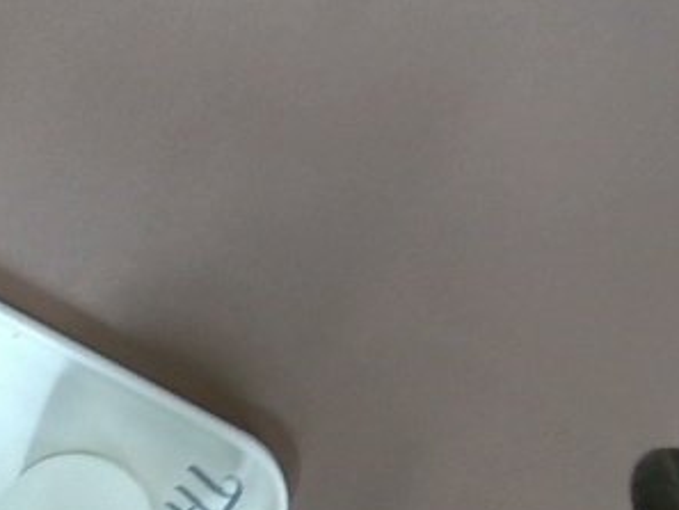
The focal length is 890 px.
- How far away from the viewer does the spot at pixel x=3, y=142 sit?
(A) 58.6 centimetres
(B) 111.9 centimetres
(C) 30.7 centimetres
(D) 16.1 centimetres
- C
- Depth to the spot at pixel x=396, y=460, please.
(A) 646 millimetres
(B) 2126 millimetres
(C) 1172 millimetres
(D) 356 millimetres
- D
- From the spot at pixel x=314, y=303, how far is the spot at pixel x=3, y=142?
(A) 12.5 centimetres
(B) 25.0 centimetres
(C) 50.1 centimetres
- A
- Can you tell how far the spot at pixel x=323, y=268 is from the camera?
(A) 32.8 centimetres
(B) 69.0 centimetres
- A
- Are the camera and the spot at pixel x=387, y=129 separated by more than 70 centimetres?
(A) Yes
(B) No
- B
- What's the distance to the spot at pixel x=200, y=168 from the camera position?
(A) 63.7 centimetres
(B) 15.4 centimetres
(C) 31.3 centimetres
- C
